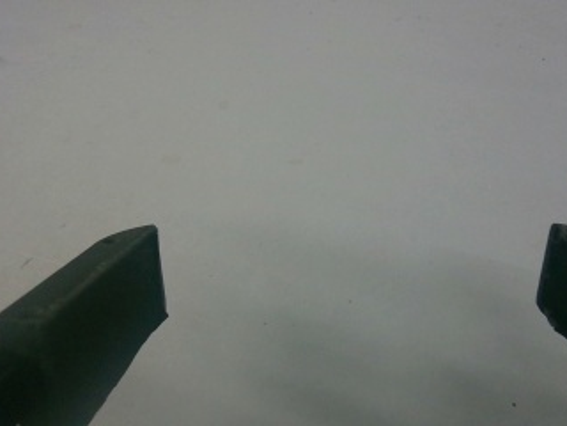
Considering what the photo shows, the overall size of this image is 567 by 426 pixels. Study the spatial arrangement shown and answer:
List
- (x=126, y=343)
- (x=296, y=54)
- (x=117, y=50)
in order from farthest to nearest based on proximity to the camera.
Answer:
(x=117, y=50)
(x=296, y=54)
(x=126, y=343)

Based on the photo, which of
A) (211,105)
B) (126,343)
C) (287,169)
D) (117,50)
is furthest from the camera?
(117,50)

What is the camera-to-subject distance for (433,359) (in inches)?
4.53

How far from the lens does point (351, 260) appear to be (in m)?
0.14

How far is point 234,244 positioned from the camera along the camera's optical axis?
0.15 metres

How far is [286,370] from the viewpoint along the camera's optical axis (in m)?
0.12

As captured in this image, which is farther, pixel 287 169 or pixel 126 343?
pixel 287 169

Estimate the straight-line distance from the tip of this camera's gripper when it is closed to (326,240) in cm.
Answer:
3.6

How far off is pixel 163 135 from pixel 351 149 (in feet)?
0.31

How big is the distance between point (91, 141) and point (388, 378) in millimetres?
179

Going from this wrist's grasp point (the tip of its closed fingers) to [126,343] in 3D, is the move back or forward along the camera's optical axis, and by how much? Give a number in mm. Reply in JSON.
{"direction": "back", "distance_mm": 33}

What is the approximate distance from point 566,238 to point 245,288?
0.323 feet

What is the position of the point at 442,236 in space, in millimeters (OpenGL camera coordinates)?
(60, -9, -141)

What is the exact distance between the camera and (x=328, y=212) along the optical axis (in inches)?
6.11

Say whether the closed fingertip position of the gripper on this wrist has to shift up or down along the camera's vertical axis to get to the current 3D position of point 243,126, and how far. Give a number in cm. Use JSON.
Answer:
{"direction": "up", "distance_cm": 4.9}

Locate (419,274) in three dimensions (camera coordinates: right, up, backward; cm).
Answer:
(4.8, -2.2, -13.3)

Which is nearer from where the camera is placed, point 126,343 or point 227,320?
point 126,343

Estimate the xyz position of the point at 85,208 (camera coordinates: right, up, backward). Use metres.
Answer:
(-0.085, 0.002, -0.173)

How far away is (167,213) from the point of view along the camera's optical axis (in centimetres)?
16.6

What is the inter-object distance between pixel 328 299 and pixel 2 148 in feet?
0.61

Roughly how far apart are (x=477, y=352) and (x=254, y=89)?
0.551 feet

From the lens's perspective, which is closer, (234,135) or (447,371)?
(447,371)

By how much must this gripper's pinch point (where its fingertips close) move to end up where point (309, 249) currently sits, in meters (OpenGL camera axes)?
(-0.008, -0.007, -0.034)

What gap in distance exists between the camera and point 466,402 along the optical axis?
0.349 feet

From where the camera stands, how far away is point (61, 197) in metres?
0.18

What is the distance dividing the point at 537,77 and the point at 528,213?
96 millimetres

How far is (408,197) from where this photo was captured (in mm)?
154
